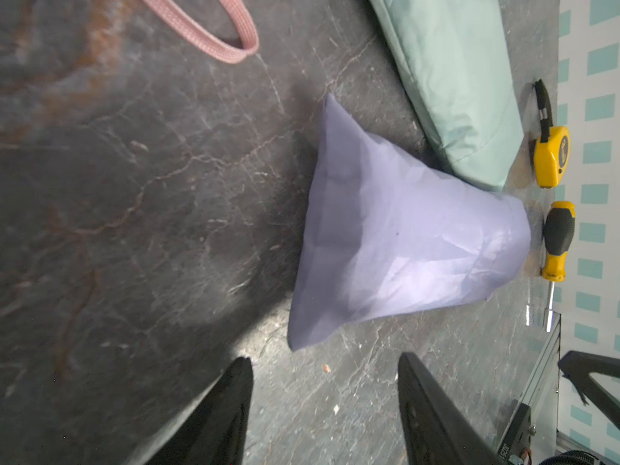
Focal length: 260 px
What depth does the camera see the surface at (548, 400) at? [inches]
17.7 inches
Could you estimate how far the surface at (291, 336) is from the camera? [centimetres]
9.6 centimetres
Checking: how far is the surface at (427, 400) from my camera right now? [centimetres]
7.1 centimetres
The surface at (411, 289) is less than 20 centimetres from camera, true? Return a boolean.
True
